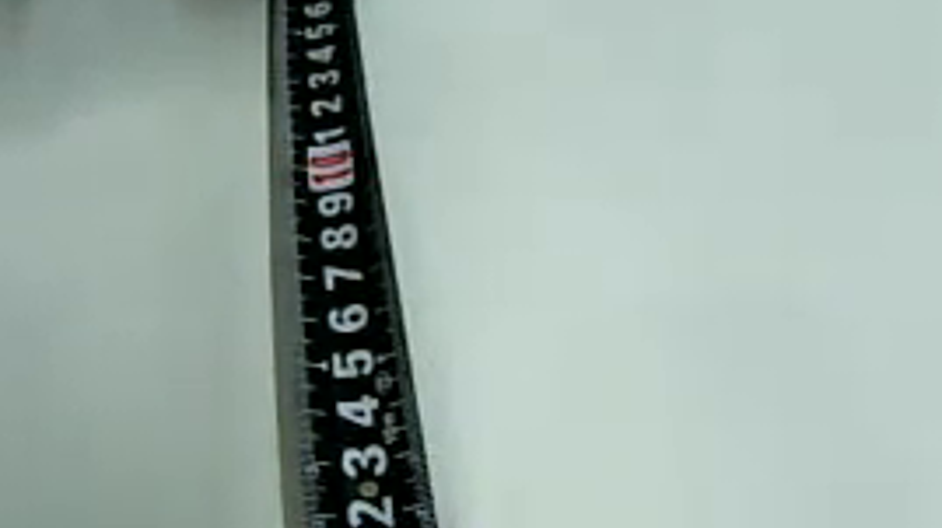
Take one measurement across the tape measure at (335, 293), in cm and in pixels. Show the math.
True size: about 2.6 cm
Endpoints: (277, 303), (395, 284)
Apparent size = sqrt((395 - 277)^2 + (303 - 284)^2) = 120 px
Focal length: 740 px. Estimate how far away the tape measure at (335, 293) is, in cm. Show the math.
Depth = focal length * true size / apparent size = 740 * 2.6 / 120 = 16.0 cm
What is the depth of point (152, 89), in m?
0.213
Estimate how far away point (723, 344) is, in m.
0.156
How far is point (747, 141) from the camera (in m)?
0.192
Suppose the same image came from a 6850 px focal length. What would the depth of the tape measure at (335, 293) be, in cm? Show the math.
Depth = focal length * true size / apparent size = 6850 * 2.6 / 120 = 148.4 cm
